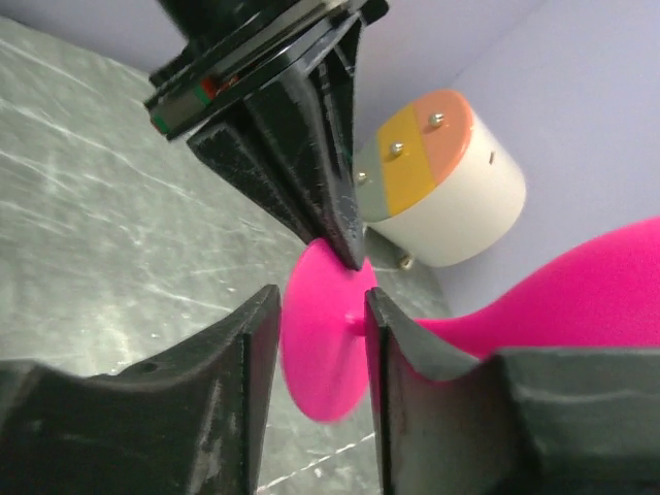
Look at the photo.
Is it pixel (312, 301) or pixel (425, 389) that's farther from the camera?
The more distant is pixel (312, 301).

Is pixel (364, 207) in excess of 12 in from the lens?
yes

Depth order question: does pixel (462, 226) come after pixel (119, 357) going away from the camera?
yes

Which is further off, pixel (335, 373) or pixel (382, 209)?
Pixel (382, 209) is the farther one.

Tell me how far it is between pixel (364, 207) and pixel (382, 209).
It's about 1.8 in.

